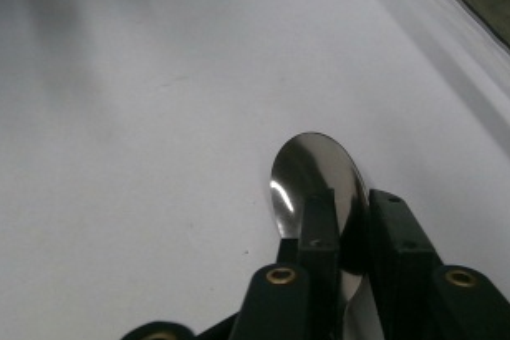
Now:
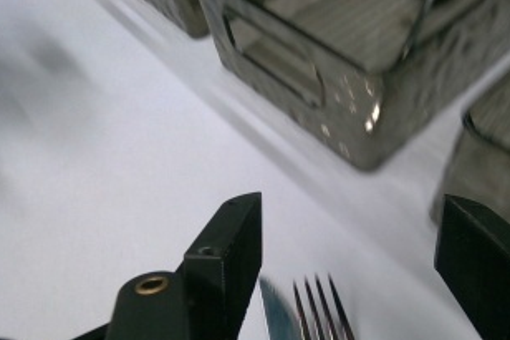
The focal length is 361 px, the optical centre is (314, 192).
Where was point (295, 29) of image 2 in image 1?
out of view
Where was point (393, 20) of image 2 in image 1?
out of view
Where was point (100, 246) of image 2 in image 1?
[217, 232]
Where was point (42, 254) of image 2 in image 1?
[127, 216]
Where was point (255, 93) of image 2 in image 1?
[497, 42]
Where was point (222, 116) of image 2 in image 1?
[439, 66]
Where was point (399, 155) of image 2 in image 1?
out of view
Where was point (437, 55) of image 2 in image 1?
out of view
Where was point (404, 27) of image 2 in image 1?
out of view
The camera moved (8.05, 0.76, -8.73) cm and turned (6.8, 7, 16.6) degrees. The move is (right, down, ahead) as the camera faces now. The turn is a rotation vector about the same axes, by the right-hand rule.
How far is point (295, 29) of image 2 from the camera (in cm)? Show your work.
Match in image 1: out of view, so can't triangulate
Depth ~ 16.6 cm
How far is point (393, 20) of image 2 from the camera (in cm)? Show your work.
Match in image 1: out of view, so can't triangulate
Depth ~ 28.3 cm
